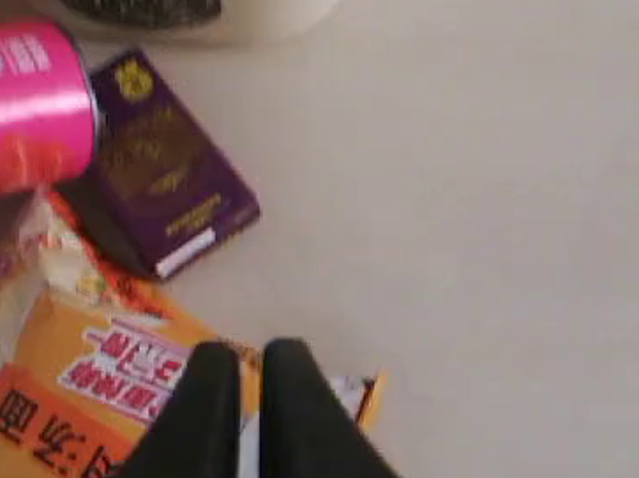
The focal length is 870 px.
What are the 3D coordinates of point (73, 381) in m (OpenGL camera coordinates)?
(-0.085, -0.049, -0.301)

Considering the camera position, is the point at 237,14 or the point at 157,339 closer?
the point at 157,339

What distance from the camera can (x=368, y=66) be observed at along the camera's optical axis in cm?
38.4

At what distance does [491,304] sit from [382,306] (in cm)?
4.3

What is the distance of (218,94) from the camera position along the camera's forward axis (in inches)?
15.04

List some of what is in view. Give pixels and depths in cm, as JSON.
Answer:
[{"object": "purple carton", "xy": [163, 164], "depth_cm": 34.0}, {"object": "orange-black bag", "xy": [30, 438], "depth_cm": 29.8}]

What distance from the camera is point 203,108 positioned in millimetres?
380

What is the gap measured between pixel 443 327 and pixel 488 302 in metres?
0.020

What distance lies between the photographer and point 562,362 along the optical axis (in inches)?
13.63

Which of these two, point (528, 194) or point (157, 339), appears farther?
point (528, 194)

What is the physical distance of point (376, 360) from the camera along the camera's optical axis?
1.143 feet

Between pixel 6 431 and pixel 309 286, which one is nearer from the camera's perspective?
pixel 6 431

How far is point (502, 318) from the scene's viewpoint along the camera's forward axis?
352mm

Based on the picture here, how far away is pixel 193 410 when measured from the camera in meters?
0.096

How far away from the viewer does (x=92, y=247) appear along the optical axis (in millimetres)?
344

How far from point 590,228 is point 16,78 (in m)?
0.231

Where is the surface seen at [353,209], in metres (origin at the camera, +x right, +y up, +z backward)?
(0.014, 0.013, -0.365)

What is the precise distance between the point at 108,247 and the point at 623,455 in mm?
209
